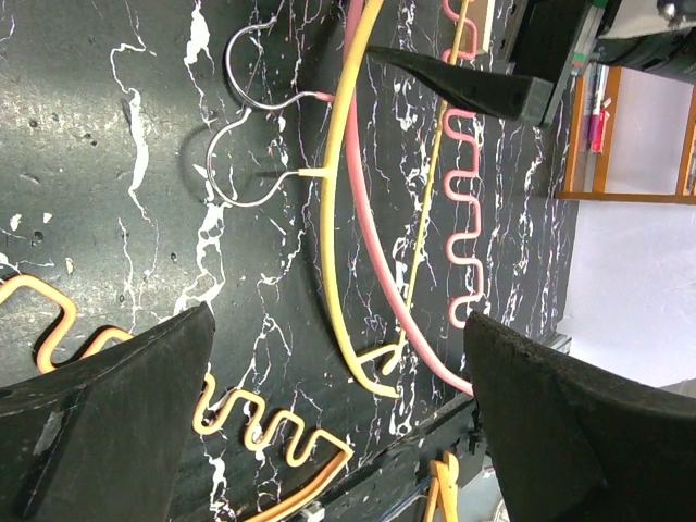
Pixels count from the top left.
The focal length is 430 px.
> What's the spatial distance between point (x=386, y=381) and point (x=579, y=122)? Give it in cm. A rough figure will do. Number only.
50
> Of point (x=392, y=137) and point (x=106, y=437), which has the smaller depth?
point (x=106, y=437)
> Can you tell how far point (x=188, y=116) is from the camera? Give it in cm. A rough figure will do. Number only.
23
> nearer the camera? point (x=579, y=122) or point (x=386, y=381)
point (x=386, y=381)
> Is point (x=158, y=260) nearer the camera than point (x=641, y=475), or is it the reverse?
point (x=641, y=475)
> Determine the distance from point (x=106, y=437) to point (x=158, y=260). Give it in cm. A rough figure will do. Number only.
16
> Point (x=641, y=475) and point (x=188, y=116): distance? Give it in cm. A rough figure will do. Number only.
24
